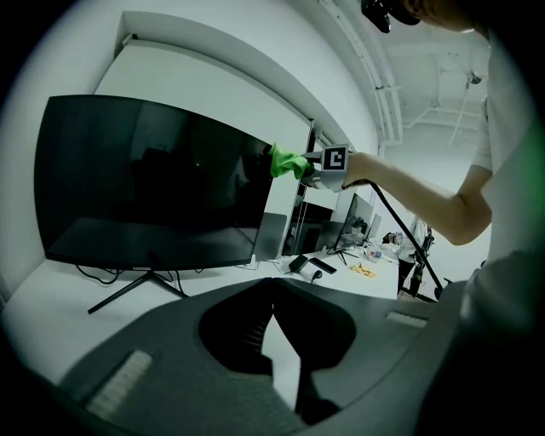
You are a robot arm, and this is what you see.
Input: The phone located at [322, 266] is how far from the camera? Round it. Tell me briefly.
Output: From the lens, the phone located at [322, 266] is about 70 cm away.
Input: Pixel [370, 228] is how far from the camera? Round it. Tell me briefly.
Output: From the lens, pixel [370, 228] is about 154 cm away.
Input: The cloth located at [288, 162] is how far from the camera? Round it. Tell me briefly.
Output: From the lens, the cloth located at [288, 162] is about 30 cm away.
Input: The power adapter located at [298, 262] is how far from the camera? Round it. Tell me briefly.
Output: From the lens, the power adapter located at [298, 262] is about 58 cm away.
